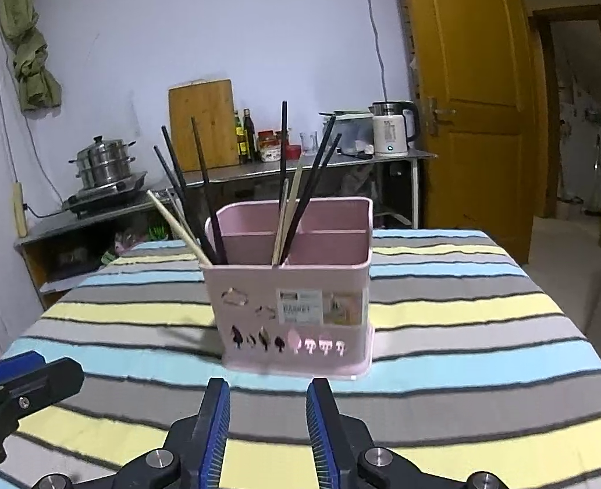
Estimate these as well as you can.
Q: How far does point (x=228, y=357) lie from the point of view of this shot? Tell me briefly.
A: The camera is 1.1 ft from point (x=228, y=357).
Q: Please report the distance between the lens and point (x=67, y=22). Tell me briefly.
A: The camera is 4.3 ft from point (x=67, y=22).
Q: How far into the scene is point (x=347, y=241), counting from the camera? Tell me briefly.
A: Close to 1.0 ft.
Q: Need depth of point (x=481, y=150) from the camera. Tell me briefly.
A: It's about 5.4 ft away.
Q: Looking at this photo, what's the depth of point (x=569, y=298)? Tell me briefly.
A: The depth is 5.3 ft.
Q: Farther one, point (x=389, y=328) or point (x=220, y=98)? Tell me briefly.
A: Point (x=220, y=98) sits farther back.
